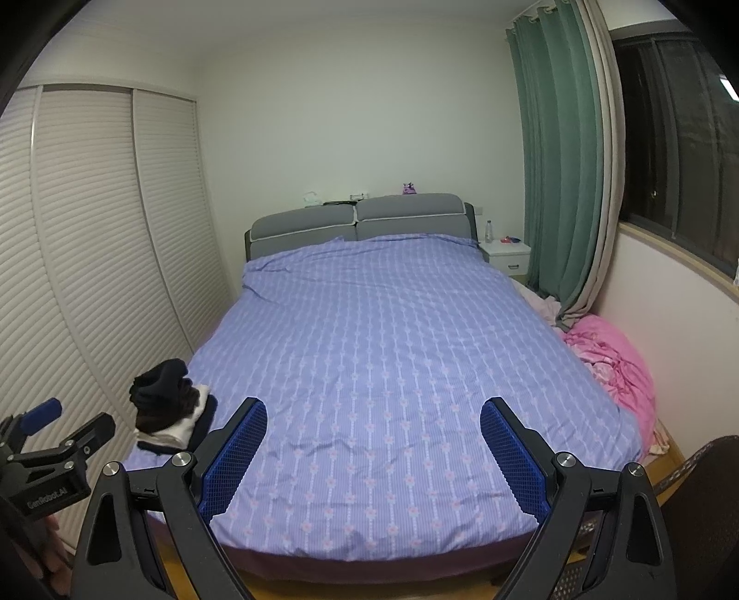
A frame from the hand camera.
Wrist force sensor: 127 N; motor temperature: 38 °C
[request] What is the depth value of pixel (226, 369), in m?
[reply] 1.08 metres
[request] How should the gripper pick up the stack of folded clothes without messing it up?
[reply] Support it from underneath and lift slowly
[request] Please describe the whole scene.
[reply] This is a bedroom seen from between two dark gripper fingers with blue pads. A wide bed with a light purple patterned cover fills the middle, with a pile of folded clothes on its left corner. There is a white louvered wardrobe on the left, and a green curtain beside a dark window on the right.
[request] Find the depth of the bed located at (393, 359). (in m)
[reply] 1.06 metres
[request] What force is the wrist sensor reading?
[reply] 127 N
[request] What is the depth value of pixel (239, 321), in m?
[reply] 1.44 metres
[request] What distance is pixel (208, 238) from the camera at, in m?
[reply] 2.33 metres
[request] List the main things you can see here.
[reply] Bed, wardrobe, curtains, window, nightstand, folded clothes, pink bedding, gripper
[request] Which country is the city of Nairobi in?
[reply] Nairobi is in Kenya.
